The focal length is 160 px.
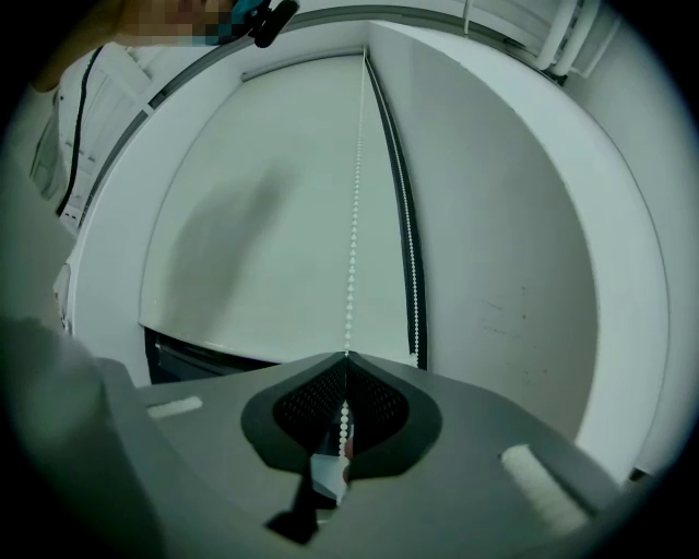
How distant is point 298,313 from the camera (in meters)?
0.231

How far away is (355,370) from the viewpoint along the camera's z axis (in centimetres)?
9.3

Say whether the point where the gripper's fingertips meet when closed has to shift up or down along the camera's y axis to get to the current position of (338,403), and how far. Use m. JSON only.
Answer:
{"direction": "down", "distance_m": 0.029}

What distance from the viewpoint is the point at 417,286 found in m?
0.247

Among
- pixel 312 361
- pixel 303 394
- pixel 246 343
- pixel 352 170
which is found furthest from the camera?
pixel 352 170

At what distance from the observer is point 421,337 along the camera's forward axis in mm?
230

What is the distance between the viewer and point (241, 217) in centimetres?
27.4

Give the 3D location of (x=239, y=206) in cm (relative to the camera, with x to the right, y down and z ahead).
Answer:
(-22.3, -13.8, 28.0)

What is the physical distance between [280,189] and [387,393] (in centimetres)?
34.6

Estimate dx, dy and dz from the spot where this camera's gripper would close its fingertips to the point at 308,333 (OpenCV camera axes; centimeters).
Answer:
(-5.4, 3.0, 11.8)

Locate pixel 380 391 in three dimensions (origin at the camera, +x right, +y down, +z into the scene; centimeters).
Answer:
(1.5, 5.8, 7.2)

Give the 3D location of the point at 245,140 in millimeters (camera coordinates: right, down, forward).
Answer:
(-288, -369, 328)

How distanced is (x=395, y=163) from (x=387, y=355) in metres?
0.357

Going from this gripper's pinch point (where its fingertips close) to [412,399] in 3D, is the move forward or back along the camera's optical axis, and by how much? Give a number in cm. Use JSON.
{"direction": "back", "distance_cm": 5.1}

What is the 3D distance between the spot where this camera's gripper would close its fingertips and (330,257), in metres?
0.170

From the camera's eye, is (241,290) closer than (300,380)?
No

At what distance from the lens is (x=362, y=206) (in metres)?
0.271

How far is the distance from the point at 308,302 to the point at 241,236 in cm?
17.9

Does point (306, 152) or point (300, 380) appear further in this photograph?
point (306, 152)

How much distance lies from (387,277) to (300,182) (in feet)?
0.783

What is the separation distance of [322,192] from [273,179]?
0.115m

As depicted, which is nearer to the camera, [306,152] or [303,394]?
[303,394]

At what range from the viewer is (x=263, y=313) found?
232 mm

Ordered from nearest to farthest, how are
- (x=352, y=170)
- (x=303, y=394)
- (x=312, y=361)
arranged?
(x=303, y=394) → (x=312, y=361) → (x=352, y=170)

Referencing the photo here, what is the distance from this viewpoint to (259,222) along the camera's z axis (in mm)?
270

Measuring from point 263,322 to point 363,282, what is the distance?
16.3cm

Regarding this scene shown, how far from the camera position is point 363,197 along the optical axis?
276mm
